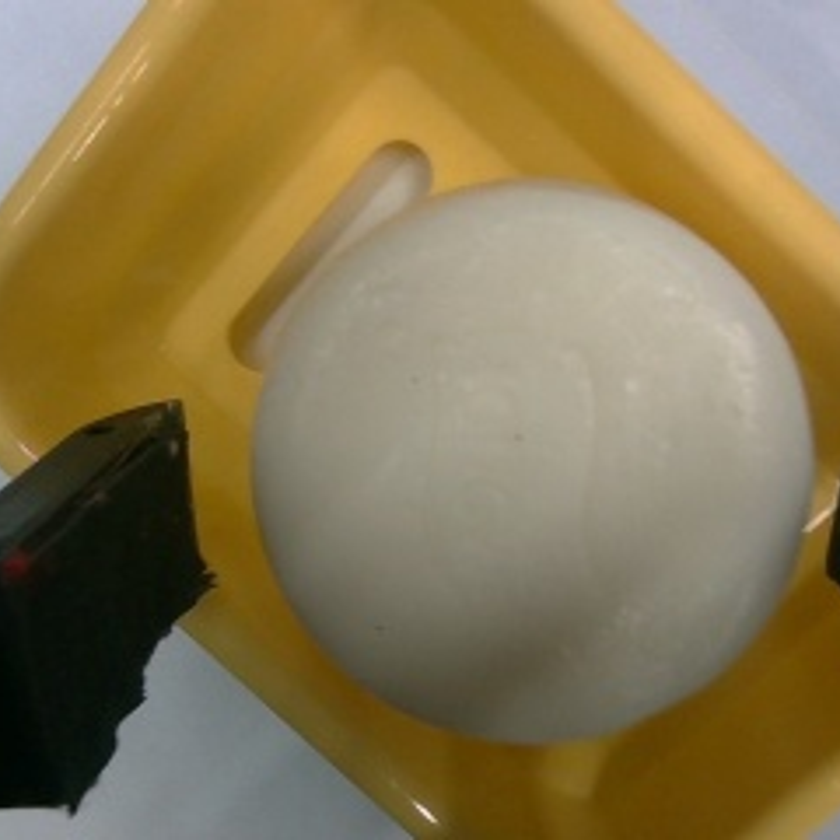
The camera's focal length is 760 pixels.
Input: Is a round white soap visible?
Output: Yes.
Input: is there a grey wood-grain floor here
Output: No.
